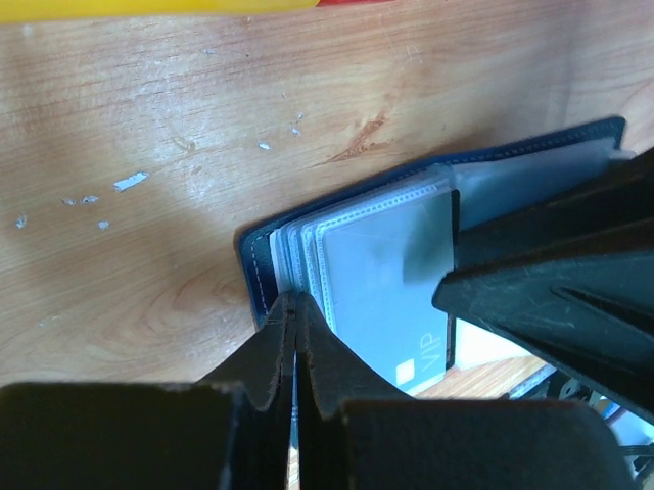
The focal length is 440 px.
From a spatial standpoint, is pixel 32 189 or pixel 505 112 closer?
pixel 32 189

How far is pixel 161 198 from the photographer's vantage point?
0.378 ft

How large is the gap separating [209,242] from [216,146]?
2.8 cm

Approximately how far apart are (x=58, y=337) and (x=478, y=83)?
16.2cm

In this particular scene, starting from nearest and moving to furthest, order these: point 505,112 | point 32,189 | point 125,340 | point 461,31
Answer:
1. point 32,189
2. point 125,340
3. point 461,31
4. point 505,112

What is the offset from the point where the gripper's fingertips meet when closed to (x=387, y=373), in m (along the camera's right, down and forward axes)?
(0.035, 0.033, 0.030)

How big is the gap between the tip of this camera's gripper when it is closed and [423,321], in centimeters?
5.8

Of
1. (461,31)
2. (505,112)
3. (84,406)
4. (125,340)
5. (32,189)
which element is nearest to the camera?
(84,406)

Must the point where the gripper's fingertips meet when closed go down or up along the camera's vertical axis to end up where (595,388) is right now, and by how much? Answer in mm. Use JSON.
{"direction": "down", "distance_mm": 27}

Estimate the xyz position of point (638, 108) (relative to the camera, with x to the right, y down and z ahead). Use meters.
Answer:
(0.165, -0.072, 0.244)

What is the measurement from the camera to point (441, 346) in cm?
18.9

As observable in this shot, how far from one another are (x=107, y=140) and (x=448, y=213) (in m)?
0.114

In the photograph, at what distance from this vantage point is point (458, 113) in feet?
0.549

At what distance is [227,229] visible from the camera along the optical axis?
131mm

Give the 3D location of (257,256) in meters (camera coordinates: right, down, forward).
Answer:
(-0.022, 0.004, 0.137)

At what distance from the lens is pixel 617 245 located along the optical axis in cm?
12.6

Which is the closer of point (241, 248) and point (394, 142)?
point (241, 248)

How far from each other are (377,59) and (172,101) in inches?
2.57

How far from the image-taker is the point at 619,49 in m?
0.211

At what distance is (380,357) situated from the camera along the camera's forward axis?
17.3cm

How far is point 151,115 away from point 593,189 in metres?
0.140

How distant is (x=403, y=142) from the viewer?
0.157m

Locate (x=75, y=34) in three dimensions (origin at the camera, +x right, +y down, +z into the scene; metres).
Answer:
(-0.054, -0.045, 0.091)

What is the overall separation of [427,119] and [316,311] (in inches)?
3.22

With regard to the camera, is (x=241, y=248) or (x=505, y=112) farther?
(x=505, y=112)

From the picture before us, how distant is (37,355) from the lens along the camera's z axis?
0.112 metres

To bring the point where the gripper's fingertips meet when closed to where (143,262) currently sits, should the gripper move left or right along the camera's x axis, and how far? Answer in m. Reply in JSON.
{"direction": "left", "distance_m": 0.040}
